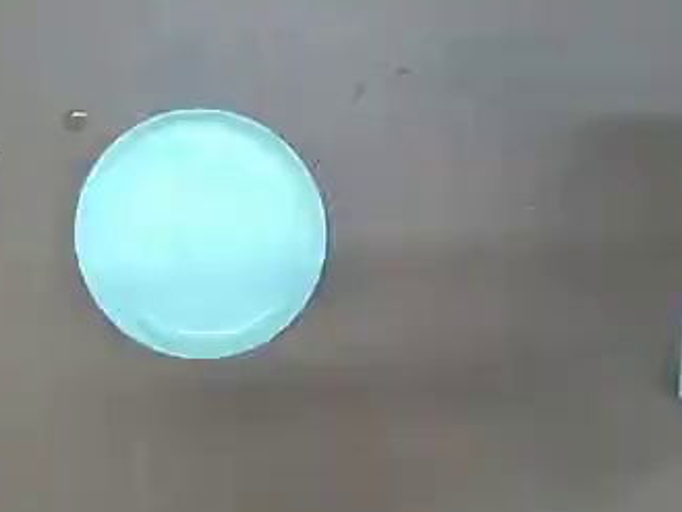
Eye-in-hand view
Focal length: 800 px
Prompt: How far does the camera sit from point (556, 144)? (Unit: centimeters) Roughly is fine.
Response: 61 centimeters

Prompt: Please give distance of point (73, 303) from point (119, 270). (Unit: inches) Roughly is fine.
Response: 2 inches

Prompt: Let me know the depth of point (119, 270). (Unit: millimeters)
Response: 591 millimeters

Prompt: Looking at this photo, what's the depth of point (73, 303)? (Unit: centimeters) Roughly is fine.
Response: 60 centimeters

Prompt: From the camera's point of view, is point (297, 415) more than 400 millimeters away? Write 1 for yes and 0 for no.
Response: 1

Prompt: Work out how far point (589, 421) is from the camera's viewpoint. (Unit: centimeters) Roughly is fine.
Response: 65 centimeters

